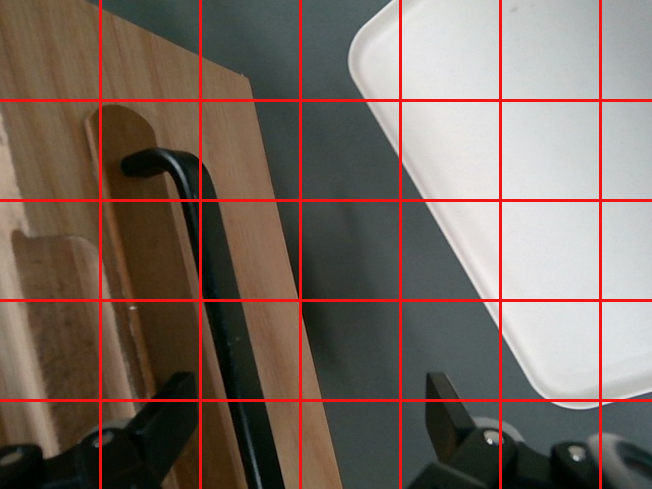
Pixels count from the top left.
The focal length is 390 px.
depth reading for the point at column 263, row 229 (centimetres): 23.8
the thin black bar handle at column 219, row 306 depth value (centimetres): 14.5
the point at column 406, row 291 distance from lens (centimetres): 38.6
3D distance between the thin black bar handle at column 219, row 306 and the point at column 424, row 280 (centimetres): 26.7
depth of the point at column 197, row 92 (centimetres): 21.5
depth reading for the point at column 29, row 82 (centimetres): 14.2
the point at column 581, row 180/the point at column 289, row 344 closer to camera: point at column 289, row 344
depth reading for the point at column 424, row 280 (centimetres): 37.7
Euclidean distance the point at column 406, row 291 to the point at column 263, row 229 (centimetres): 19.6
